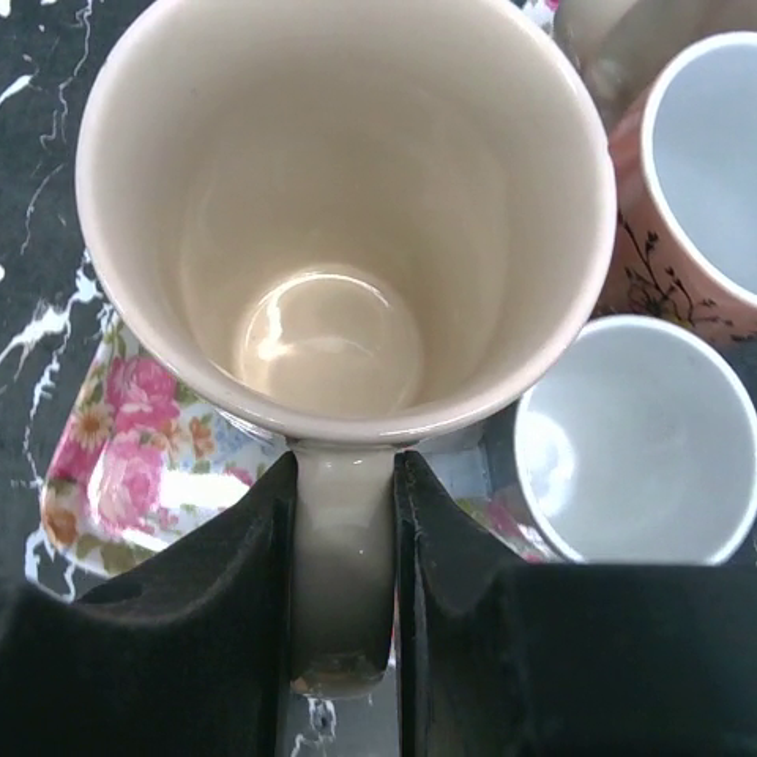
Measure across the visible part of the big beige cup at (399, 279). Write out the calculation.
Actual size ≈ 8.3 cm
Edge pixels: (186, 382), (612, 178)
Size in pixels = √((612 − 186)² + (382 − 178)²) = 472 px
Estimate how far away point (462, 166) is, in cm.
14.7
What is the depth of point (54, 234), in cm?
24.6
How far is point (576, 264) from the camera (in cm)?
12.7
